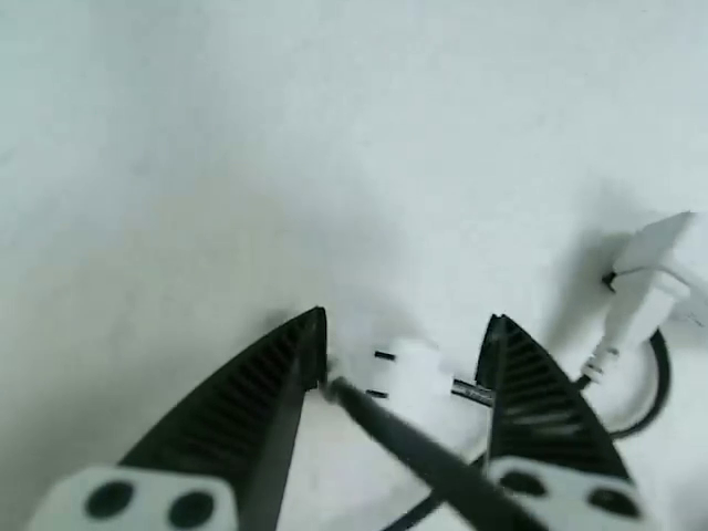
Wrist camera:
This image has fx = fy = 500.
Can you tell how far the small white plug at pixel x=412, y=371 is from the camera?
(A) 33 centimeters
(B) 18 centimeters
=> (B) 18 centimeters
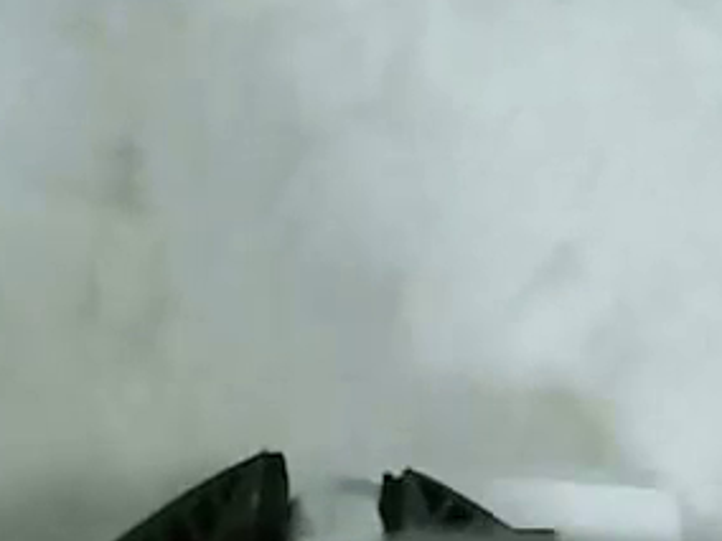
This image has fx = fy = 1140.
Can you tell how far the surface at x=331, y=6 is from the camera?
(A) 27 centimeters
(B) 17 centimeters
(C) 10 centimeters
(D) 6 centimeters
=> (B) 17 centimeters
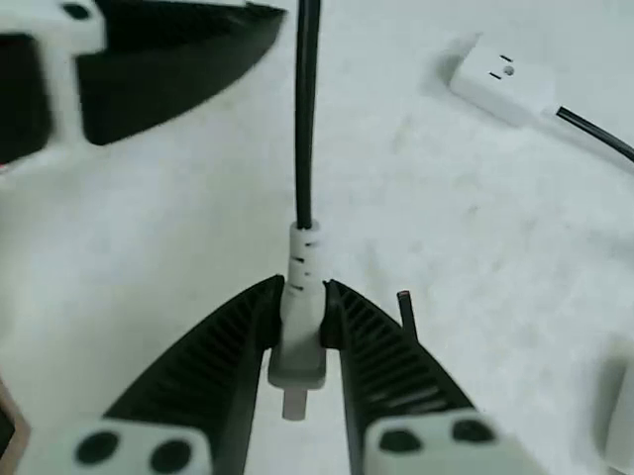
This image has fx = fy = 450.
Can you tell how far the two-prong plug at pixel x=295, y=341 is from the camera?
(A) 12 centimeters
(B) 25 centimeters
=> (A) 12 centimeters
